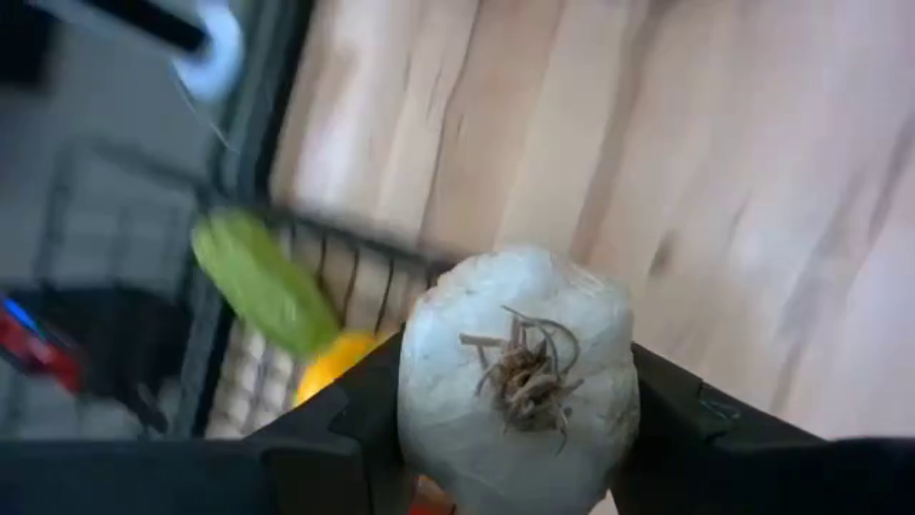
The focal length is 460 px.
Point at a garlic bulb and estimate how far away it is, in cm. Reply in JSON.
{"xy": [519, 434], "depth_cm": 7.1}
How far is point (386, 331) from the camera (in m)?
0.306
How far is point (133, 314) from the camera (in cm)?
142.7
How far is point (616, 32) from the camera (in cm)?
25.7
